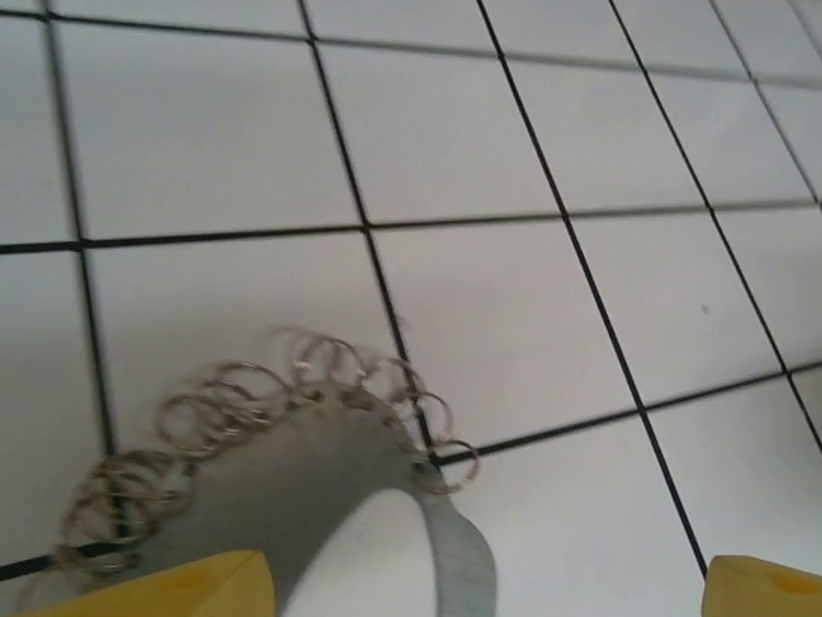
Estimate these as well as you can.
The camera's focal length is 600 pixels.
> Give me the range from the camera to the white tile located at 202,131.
23.1 cm
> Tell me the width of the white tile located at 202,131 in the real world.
9.3 cm
